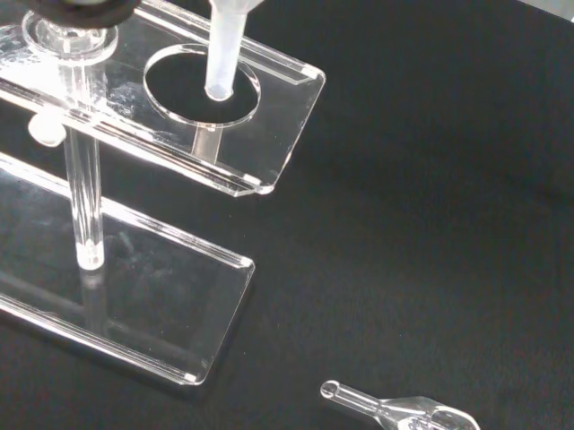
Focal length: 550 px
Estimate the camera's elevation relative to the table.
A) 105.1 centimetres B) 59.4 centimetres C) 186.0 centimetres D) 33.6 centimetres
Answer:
D
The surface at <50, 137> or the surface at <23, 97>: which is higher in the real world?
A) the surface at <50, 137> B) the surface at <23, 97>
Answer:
B
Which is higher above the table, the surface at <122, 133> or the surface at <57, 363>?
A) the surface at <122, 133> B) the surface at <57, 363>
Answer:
A
